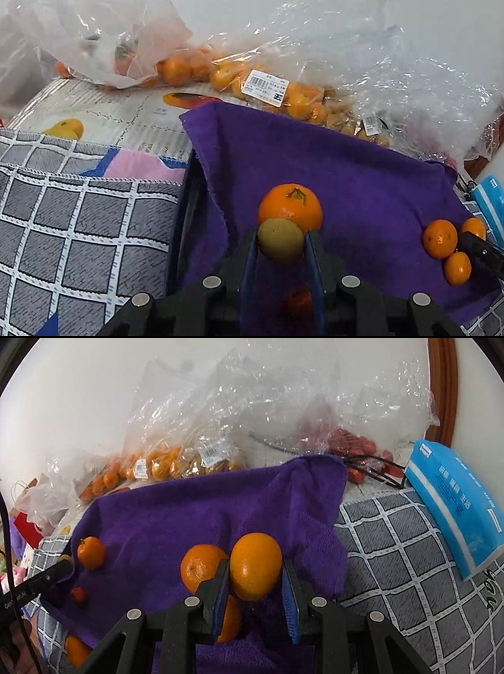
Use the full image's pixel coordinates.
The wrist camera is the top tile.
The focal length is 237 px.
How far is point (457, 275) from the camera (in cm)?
17.4
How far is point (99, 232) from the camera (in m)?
0.117
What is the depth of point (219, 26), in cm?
30.4
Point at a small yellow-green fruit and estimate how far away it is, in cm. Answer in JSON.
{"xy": [280, 239], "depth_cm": 11.1}
